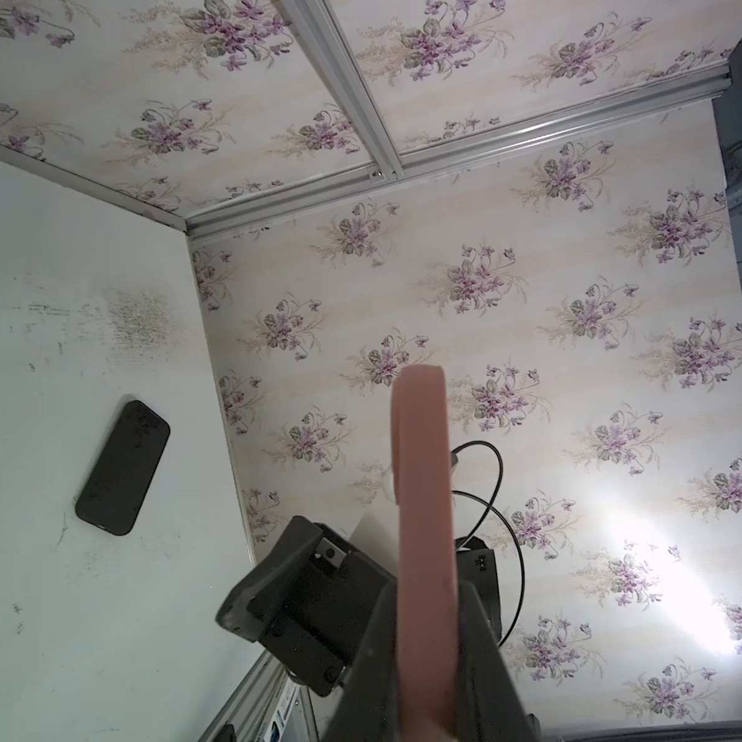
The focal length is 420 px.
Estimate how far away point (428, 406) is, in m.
0.09
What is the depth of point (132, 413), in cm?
55.1
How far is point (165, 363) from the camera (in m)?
0.63
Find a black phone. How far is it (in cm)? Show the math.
Location: (109, 503)
Edge pixels: (99, 455), (151, 479)
Span in the image = sqrt((151 - 99)^2 + (479 - 455)^2) = 57 px
Physical span: about 6.9 cm
Depth = focal length * physical span / span in the image = 420 * 6.9 / 57 = 50.8 cm
